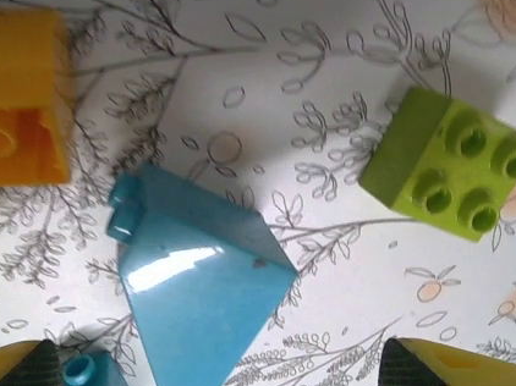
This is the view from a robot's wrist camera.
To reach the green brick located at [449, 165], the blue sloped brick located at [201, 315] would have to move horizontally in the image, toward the right.
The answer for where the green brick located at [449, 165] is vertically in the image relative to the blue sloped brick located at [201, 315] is up.
